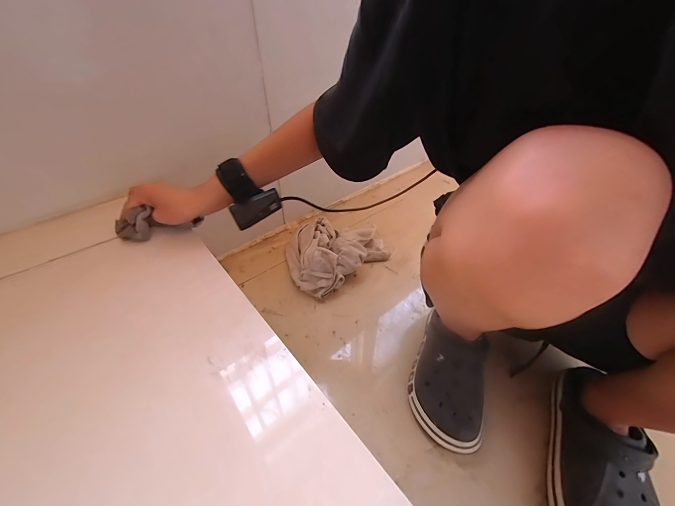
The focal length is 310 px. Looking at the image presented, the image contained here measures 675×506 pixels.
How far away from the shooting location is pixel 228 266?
0.733 metres

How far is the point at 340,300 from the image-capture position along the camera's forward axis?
651 mm

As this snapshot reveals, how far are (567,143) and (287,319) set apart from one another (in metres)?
0.535

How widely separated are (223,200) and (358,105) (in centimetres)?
23.7

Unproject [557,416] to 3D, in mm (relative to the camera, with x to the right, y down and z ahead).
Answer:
(320, 238, 448)

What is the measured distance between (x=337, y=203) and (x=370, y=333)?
1.570ft

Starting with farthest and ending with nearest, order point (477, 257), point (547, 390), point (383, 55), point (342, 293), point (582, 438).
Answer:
point (342, 293) → point (547, 390) → point (582, 438) → point (383, 55) → point (477, 257)

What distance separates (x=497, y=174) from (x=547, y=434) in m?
0.471

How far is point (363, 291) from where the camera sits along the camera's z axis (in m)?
0.673

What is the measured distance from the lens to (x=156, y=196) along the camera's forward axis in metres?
0.422

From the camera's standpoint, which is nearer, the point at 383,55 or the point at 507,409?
the point at 383,55

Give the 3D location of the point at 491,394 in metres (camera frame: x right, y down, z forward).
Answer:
(0.259, 0.237, 0.516)

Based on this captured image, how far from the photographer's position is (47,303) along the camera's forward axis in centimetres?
38.8

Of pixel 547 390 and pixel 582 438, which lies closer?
pixel 582 438

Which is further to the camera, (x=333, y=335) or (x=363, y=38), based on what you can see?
(x=333, y=335)

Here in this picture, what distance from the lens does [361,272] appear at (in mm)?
714

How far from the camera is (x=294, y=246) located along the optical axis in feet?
2.549

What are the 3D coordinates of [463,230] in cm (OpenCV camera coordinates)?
(8.2, -1.4, 20.0)

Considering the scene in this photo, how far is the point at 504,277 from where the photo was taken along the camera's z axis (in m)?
0.174

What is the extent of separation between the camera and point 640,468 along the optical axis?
36.1 centimetres

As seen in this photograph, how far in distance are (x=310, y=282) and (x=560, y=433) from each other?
46.7 centimetres

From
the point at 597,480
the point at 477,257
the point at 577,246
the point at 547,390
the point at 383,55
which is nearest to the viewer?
the point at 577,246

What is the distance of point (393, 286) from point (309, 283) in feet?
0.607
